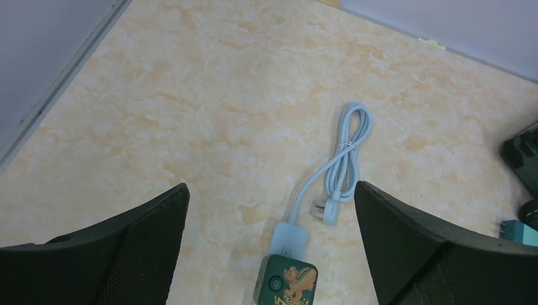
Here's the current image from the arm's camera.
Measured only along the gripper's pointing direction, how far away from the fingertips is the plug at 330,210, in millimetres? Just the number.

100

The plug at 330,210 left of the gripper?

No

